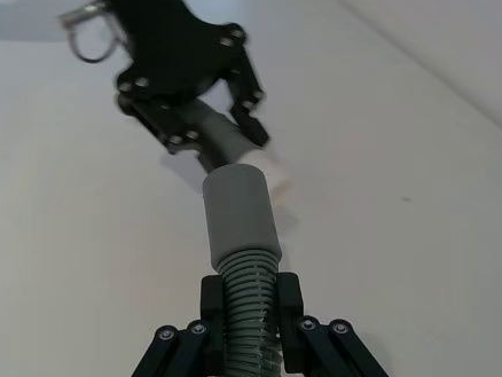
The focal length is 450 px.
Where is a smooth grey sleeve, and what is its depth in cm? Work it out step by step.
Pixel: (238, 213)
Endpoints: (207, 219), (270, 209)
Size in pixels = sqrt((270 - 207)^2 + (219 - 209)^2) = 64 px
Real size: about 2.5 cm
Depth = focal length * real size / size in pixels = 450 * 2.5 / 64 = 17.6 cm
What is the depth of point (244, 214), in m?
0.172
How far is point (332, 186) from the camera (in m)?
0.363
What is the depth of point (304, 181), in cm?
36.4
